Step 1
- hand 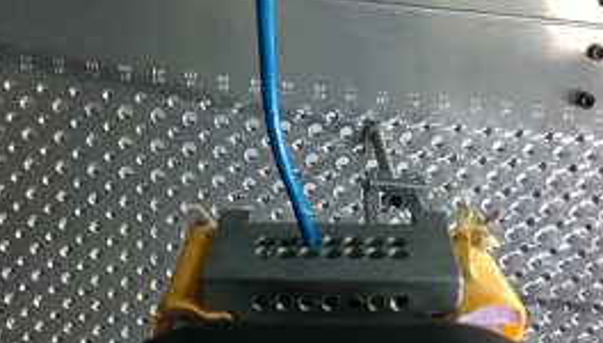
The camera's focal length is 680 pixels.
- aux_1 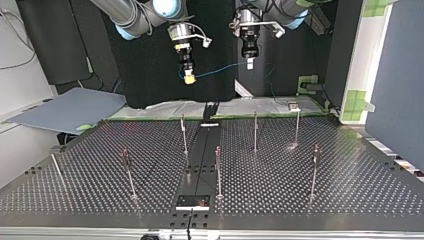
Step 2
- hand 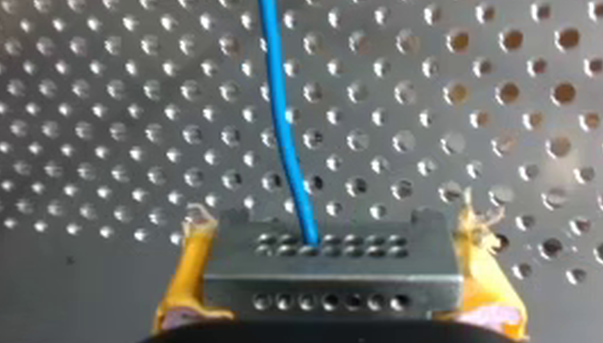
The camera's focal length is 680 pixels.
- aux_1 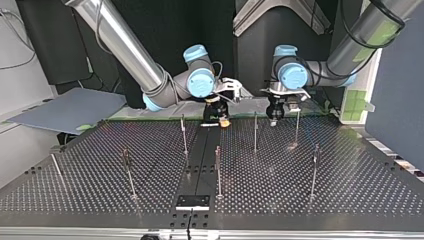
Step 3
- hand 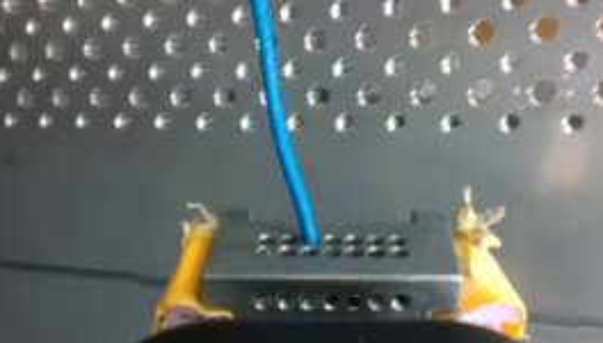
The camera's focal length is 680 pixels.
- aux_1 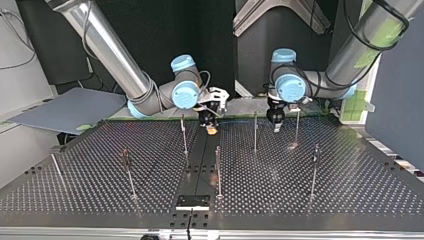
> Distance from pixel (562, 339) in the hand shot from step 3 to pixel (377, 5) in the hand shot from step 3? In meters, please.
About 0.135 meters.
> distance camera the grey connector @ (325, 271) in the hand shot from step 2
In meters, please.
Approximately 0.111 meters.
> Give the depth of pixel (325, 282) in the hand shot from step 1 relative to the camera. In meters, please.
0.112 meters.
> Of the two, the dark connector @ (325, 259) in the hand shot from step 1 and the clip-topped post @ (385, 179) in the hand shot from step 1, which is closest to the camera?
I'd say the dark connector.
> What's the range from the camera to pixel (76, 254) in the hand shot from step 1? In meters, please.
That's 0.471 meters.
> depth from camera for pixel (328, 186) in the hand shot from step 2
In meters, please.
I'd say 0.295 meters.
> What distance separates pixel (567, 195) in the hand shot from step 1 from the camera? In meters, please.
Close to 0.453 meters.
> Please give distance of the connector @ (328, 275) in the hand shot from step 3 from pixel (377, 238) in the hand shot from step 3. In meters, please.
My estimate is 0.015 meters.
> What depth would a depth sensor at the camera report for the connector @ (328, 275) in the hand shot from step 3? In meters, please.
Estimated at 0.110 meters.
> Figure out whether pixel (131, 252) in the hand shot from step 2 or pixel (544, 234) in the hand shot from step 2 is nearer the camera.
I'd say pixel (544, 234) in the hand shot from step 2.
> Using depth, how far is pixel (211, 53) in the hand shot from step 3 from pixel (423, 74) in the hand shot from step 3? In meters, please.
My estimate is 0.085 meters.
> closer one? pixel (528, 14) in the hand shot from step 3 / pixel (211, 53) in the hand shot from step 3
That's pixel (528, 14) in the hand shot from step 3.
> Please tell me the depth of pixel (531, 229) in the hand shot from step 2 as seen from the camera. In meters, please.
Pixel (531, 229) in the hand shot from step 2 sits about 0.266 meters away.
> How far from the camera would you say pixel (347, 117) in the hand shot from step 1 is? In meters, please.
The depth is 0.437 meters.
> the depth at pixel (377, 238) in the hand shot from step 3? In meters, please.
About 0.121 meters from the camera.
